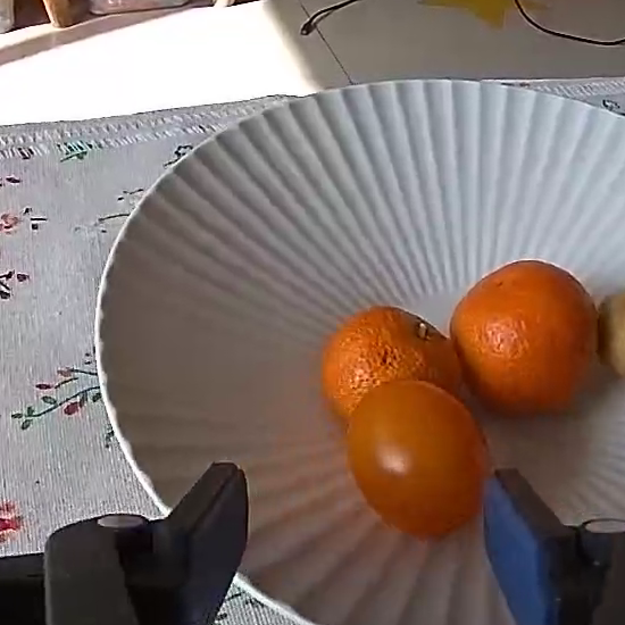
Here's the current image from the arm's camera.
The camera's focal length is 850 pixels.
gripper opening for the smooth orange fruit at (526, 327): 3.8 cm
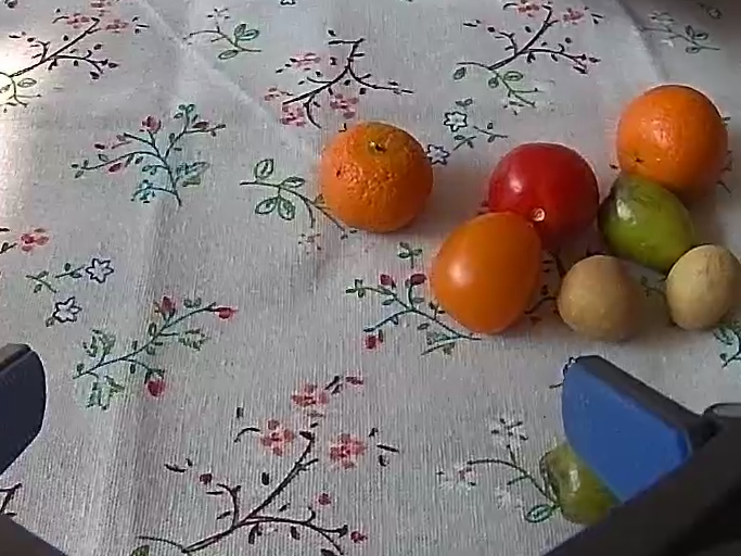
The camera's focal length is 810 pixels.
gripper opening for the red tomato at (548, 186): 3.5 cm
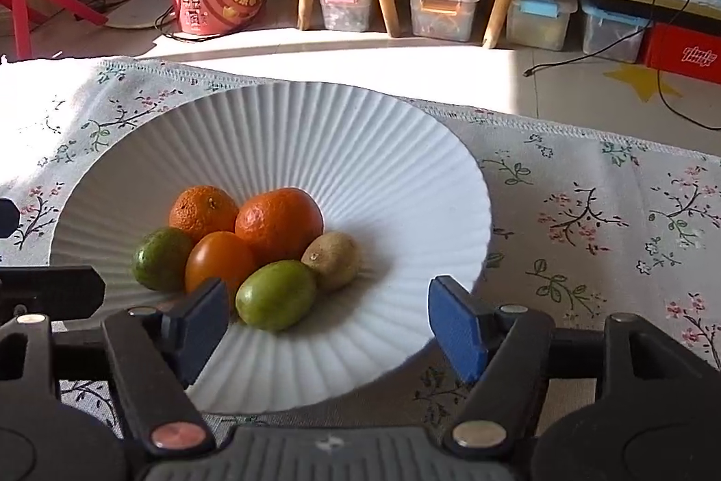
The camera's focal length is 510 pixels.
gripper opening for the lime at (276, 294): 3.4 cm
